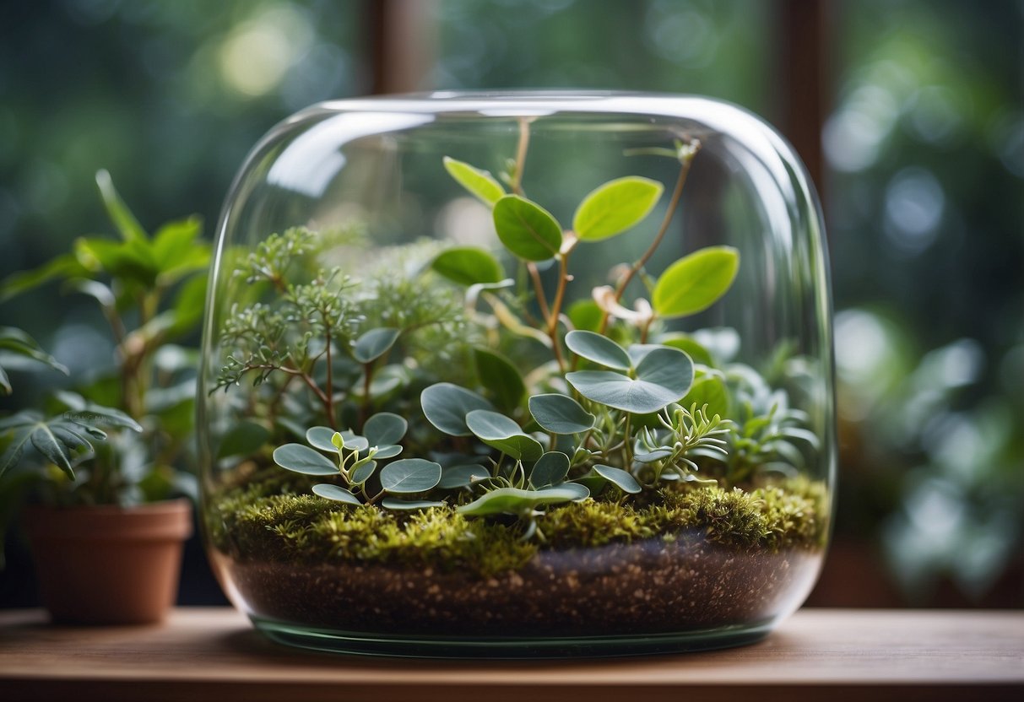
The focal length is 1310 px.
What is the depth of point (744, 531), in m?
0.591
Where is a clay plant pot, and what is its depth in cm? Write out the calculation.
Location: (109, 560)
Opposite edges: (37, 566), (181, 553)
Size in pixels = √((181 − 37)² + (566 − 553)²) = 145 px
Real size ≈ 7.6 cm
Distance = focal length × real size / size in pixels = 1310 × 7.6 / 145 = 68.7 cm
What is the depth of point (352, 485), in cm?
58.2
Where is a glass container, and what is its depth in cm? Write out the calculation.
Location: (520, 375)
Opposite edges: (203, 395), (827, 359)
Size in pixels = √((827 − 203)² + (395 − 359)²) = 625 px
Real size ≈ 30.3 cm
Distance = focal length × real size / size in pixels = 1310 × 30.3 / 625 = 63.5 cm
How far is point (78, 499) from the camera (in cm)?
71.8
